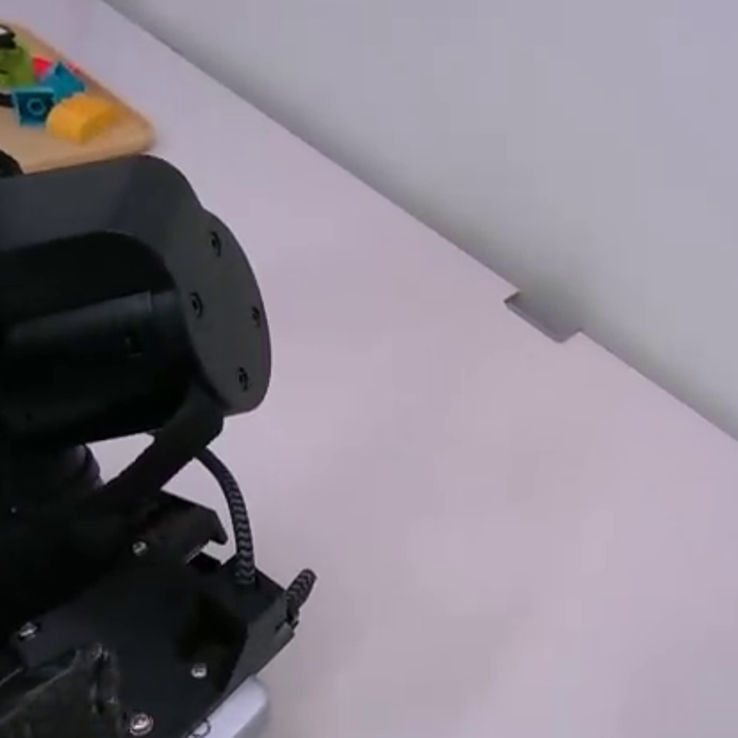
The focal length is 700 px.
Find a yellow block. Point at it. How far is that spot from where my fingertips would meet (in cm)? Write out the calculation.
Where the fingertips would meet: pixel (456, 681), depth: about 9.5 cm
Yellow block: pixel (79, 118), depth: about 60.1 cm
Ahead = object depth - fingertip depth = 60.1 - 9.5 = 50.6 cm
Right of the fingertips: about -32.4 cm
Down from the fingertips: about -30.1 cm
Distance = sqrt(ahead^2 + right^2 + down^2) = sqrt(50.6^2 + (-32.4)^2 + (-30.1)^2) = 67.2 cm
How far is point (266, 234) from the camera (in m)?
0.586
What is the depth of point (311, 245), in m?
0.591
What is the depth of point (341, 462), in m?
0.443
